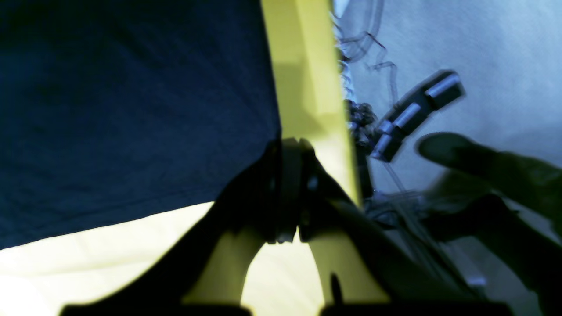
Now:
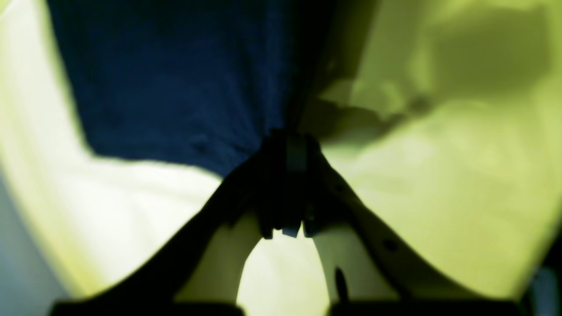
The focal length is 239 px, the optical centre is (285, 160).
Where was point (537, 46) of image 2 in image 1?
[288, 87]
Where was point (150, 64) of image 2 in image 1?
[32, 149]
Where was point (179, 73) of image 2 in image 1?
[62, 149]
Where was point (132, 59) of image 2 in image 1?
[13, 148]
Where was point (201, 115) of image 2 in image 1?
[91, 179]
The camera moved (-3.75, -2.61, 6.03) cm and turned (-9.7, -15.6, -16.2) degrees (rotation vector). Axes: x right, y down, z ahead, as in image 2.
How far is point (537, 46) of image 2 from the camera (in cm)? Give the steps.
Match in image 1: (288, 87)
Lens distortion: too large to triangulate
Depth ~ 9.6 cm
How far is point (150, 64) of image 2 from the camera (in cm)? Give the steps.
Match in image 1: (32, 149)
Lens distortion: too large to triangulate
Depth ~ 17.2 cm
